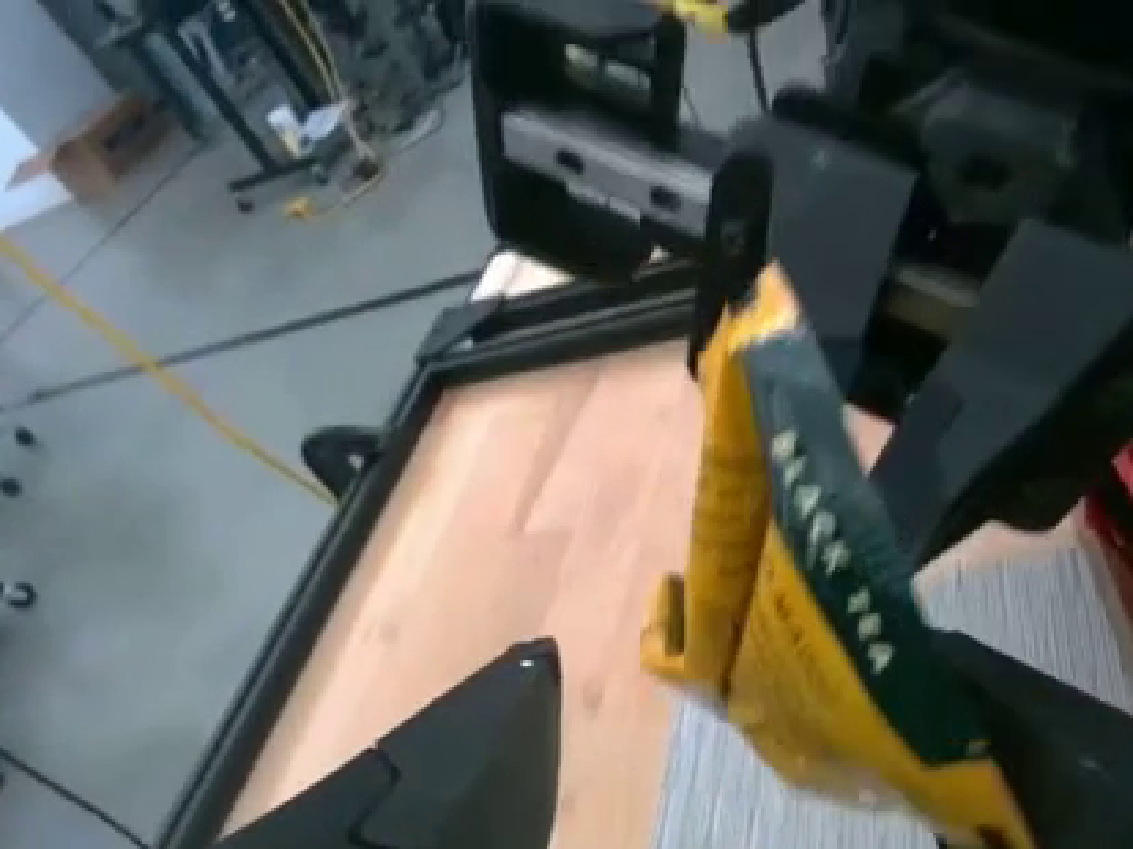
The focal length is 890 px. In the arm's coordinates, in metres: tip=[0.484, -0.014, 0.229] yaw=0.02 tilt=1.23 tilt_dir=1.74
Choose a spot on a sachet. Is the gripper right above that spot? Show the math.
Sachet: pixel (819, 592)
Going straight down, the gripper lands at: (729, 656)
Error right in the image ≈ 0.015 m
Error up in the image ≈ -0.014 m (measured parallel to the ground, though from here the point appears above the landing spot)
Image right, in the arm's axes = (cos(yaw), sin(yaw)) = (cos(0.02), sin(0.02)) = (1.000, 0.020)
Image up, in the arm's axes = (-sin(yaw), cos(yaw)) = (-0.020, 1.000)
Move = error right × image right + error up × image up = 0.015 × (1.000, 0.020) + (-0.014) × (-0.020, 1.000) = (0.015, -0.014) m
Target = tip + move = (0.484, -0.014) + (0.015, -0.014) = (0.499, -0.028) m
Length of the move = √(0.015² + (-0.014)²) = 0.021 m
Lined up (within 0.02 m)? 0.021 ≥ 0.02, so no
